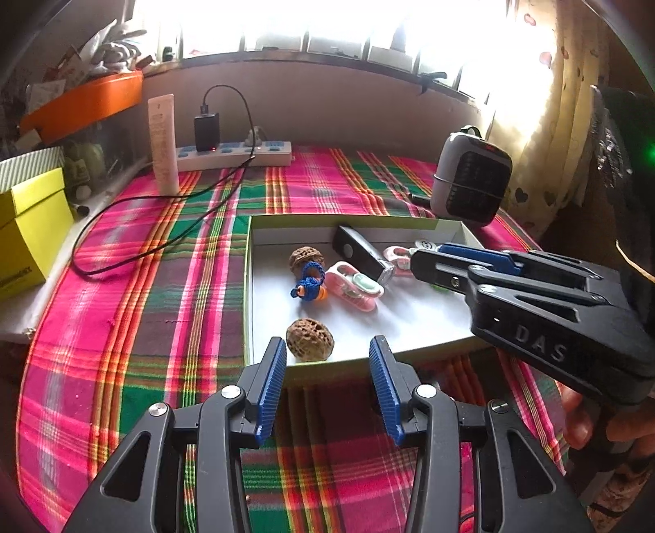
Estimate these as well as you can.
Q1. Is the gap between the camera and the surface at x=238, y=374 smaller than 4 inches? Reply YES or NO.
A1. NO

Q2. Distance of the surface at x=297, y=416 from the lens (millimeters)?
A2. Somewhere near 140 millimeters.

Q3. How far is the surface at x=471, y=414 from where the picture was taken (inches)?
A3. Somewhere near 2.6 inches.

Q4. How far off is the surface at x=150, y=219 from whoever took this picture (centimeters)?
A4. 25.3 centimeters from the camera.

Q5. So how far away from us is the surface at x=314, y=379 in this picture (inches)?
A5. 5.8 inches from the camera.

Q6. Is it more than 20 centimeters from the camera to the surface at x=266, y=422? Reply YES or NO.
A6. NO

